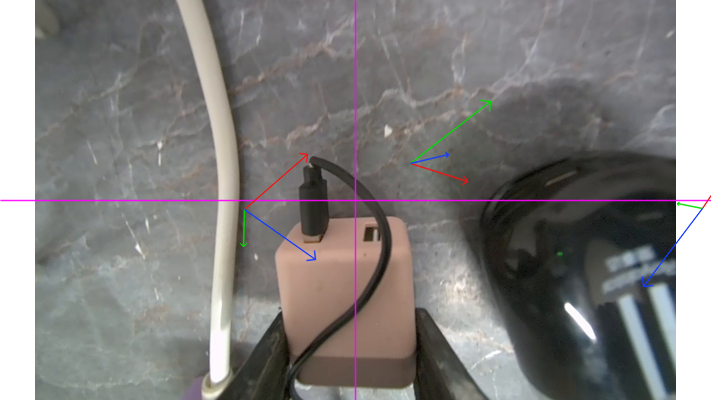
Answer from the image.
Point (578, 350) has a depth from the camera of 6 centimetres.
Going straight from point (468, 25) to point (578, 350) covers 9 centimetres.
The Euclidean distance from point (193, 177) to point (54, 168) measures 6 centimetres.
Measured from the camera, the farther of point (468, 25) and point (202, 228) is point (202, 228).
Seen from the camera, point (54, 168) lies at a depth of 10 centimetres.
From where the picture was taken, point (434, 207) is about 9 centimetres away.
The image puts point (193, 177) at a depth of 9 centimetres.
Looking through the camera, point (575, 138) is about 8 centimetres away.
